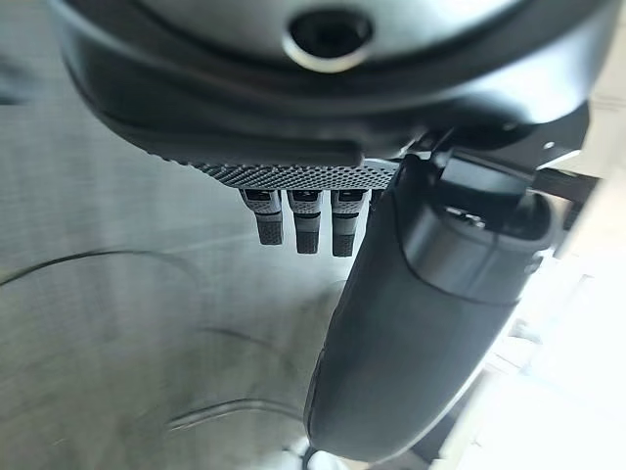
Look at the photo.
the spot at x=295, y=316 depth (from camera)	1.25 m
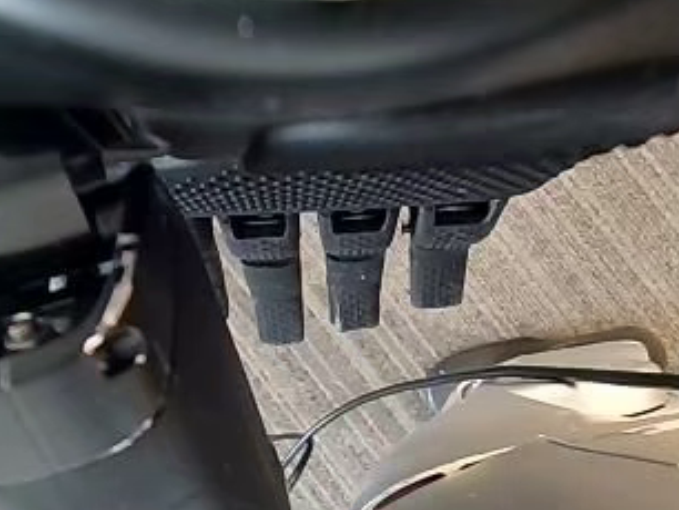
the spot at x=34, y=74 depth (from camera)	0.05 m
